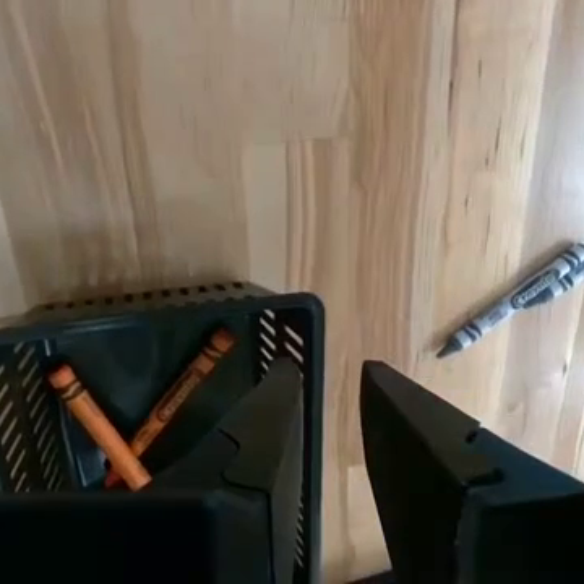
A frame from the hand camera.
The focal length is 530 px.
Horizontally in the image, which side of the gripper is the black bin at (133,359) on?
left
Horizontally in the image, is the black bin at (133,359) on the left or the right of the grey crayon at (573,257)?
left
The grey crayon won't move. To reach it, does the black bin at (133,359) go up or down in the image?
up
